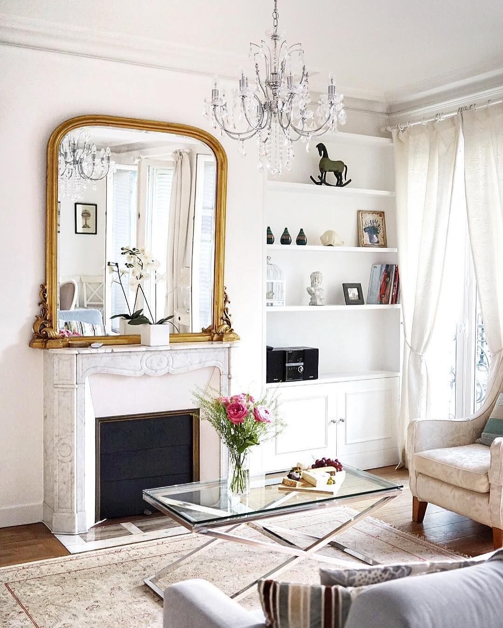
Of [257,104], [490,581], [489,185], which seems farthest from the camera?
[489,185]

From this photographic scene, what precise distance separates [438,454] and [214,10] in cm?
282

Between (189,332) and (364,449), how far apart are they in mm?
1812

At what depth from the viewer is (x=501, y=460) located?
145 inches

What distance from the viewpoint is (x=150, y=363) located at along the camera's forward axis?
435 centimetres

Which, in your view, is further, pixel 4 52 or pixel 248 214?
pixel 248 214

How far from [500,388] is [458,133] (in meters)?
1.81

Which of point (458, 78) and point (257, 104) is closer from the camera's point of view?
point (257, 104)

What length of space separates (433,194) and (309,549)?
9.69 ft

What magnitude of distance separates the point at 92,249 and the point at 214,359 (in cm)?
104

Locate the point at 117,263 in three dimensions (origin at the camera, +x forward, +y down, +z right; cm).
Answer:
(434, -31, -83)

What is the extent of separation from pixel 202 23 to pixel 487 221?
2.24 m

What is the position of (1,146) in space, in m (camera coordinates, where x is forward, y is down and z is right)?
(4.00, -0.96, -1.43)

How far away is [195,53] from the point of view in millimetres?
4465

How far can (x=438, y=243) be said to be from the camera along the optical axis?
508 centimetres

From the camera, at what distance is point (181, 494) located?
3.28 meters

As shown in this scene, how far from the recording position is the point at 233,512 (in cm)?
304

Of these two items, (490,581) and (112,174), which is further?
(112,174)

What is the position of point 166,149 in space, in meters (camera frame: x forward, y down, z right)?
(4.51, -1.06, -0.55)

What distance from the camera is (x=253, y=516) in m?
3.03

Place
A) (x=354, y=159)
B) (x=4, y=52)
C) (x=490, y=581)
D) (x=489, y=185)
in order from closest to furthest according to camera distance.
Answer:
(x=490, y=581)
(x=4, y=52)
(x=489, y=185)
(x=354, y=159)

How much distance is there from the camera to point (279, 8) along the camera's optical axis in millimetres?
3754

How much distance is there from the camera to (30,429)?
13.7ft
